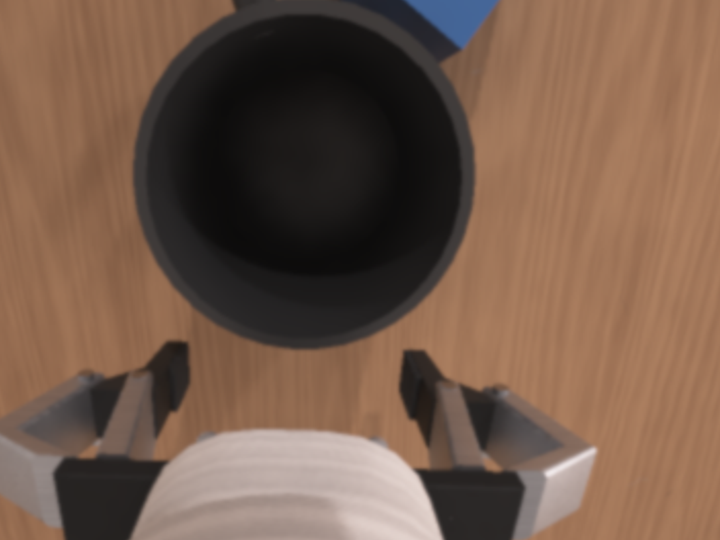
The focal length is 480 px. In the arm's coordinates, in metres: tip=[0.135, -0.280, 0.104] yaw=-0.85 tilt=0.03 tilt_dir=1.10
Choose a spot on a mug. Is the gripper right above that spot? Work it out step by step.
Mug: at (299, 158)
Spot straight below the gripper: (298, 323)
Offset right in the picture ~ -0.002 m
Offset up in the picture ~ 0.069 m
Picture right, in the arm's axes = (cos(yaw), sin(yaw)) = (cos(-0.85), sin(-0.85)) = (0.660, -0.751)
Picture up, in the arm's axes = (-sin(yaw), cos(yaw)) = (0.751, 0.660)
Move = offset right * picture right + offset up * picture up = -0.002 * (0.660, -0.751) + 0.069 * (0.751, 0.660) = (0.050, 0.047) m
Goal = tip + move = (0.135, -0.280) + (0.050, 0.047) = (0.185, -0.233) m
Distance to move = sqrt(0.050**2 + 0.047**2) = 0.069 m
Lined up (within 0.02 m)? 0.069 >= 0.02, so no
